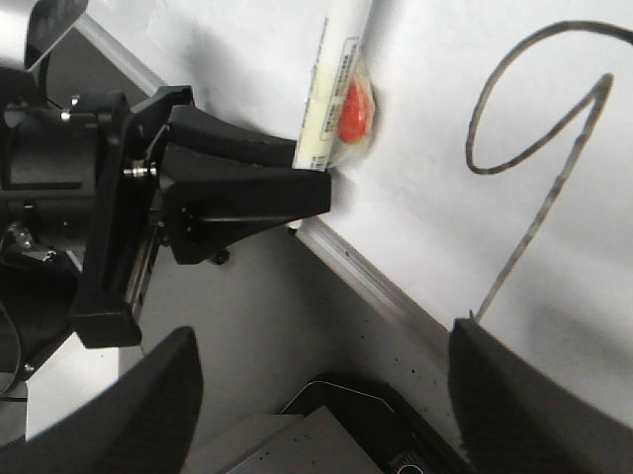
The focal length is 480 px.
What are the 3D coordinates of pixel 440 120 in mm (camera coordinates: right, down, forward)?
(47, -41, 189)

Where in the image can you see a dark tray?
(355, 415)

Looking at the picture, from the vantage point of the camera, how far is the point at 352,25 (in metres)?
0.182

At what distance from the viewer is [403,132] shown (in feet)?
0.667

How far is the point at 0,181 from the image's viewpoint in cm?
19.0

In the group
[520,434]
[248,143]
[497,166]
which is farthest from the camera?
[248,143]

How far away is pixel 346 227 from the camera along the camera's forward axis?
0.249m

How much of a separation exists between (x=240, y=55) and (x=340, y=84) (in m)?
0.095

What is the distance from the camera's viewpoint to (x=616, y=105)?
0.145 meters

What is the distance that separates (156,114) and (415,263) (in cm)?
13.9

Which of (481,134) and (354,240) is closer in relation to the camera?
(481,134)

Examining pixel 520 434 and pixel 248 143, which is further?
pixel 248 143

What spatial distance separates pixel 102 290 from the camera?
171 mm

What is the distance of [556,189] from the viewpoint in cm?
16.6

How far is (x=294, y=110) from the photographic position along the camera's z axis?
0.247m

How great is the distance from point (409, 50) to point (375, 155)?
0.048m

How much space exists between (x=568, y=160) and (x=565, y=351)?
74mm

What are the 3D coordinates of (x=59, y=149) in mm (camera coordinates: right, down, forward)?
(-103, -30, 193)
